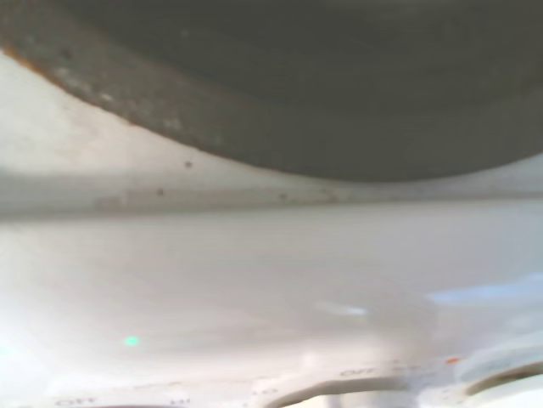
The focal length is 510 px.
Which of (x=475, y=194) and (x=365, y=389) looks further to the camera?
(x=365, y=389)

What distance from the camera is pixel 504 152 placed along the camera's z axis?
0.116 metres

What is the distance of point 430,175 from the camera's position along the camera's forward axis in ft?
0.371

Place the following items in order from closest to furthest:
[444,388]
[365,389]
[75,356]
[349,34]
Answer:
1. [75,356]
2. [349,34]
3. [365,389]
4. [444,388]

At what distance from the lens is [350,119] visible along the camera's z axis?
0.358 feet

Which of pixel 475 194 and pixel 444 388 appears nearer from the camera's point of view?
pixel 475 194

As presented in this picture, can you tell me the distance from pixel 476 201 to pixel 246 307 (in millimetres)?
55

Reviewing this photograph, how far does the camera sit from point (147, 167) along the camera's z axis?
108 mm

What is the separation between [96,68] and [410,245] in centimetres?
7.4

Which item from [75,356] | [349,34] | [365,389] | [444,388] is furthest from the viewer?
[444,388]

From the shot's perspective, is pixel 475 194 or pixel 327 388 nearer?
pixel 475 194

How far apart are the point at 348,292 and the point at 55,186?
64 mm

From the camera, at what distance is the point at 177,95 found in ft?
0.342

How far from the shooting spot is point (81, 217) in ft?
0.316

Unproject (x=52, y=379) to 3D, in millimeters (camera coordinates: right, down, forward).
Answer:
(-46, 35, 104)

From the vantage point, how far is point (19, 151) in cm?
10.4

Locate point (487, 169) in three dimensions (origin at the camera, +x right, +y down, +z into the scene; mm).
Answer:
(48, -9, 117)

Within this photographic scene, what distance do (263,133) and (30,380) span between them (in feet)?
0.225

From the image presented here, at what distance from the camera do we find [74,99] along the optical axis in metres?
0.106

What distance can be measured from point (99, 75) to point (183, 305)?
4.9 centimetres

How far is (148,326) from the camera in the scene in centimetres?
9.8

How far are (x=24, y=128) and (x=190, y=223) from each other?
0.040 meters

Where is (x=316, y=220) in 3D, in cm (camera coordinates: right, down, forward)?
(0.8, 0.3, 10.4)
